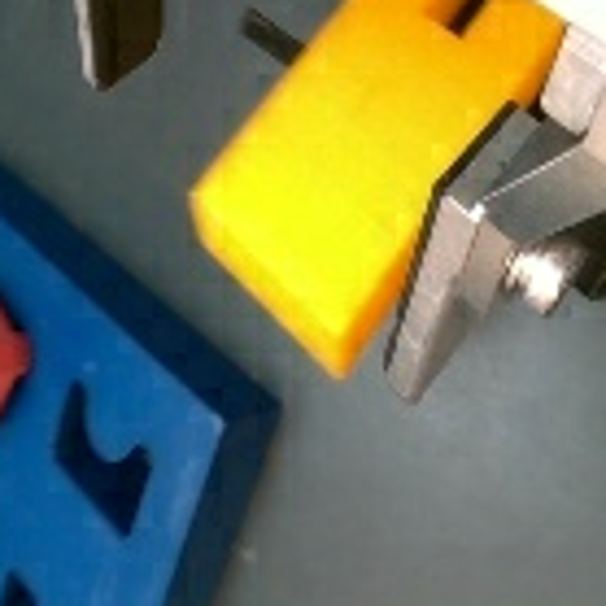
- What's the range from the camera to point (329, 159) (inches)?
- ~7.3in
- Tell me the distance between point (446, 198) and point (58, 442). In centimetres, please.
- ~23.2cm
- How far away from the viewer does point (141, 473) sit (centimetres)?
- ~31.8cm
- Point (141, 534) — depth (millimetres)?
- ~270mm
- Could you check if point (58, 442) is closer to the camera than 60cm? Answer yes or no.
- Yes
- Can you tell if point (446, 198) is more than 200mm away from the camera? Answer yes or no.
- No
